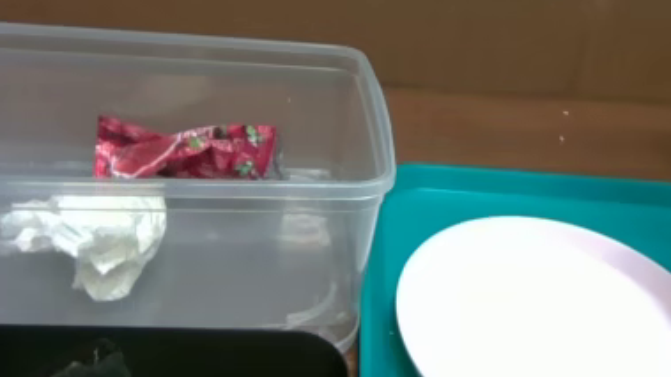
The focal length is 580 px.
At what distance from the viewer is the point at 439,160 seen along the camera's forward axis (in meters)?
0.490

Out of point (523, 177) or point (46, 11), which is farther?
point (46, 11)

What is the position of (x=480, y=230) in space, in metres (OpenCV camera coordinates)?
(0.094, 0.027, 0.365)

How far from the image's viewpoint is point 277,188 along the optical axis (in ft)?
0.822

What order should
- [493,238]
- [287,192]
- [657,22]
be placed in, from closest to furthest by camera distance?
[287,192] < [493,238] < [657,22]

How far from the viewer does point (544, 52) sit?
23.29 inches

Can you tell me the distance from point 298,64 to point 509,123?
25.9 centimetres

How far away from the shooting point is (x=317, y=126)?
0.418m

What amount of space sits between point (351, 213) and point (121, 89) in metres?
0.229

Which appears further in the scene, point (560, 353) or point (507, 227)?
point (507, 227)

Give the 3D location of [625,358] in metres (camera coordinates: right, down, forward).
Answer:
(0.160, 0.094, 0.302)

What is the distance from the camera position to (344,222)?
265mm

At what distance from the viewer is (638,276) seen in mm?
344

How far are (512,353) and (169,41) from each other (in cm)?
29.5

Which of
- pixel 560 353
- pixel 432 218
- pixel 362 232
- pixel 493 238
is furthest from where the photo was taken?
pixel 432 218

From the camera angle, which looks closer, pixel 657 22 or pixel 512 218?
pixel 512 218

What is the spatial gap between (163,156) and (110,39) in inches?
3.50

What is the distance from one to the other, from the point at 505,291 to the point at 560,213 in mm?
120

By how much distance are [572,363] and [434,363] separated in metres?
0.079

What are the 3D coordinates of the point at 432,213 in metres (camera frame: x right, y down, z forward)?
(0.072, 0.018, 0.420)

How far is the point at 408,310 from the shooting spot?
1.006 ft

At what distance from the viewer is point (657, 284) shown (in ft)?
1.101

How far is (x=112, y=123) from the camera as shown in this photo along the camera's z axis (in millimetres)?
404
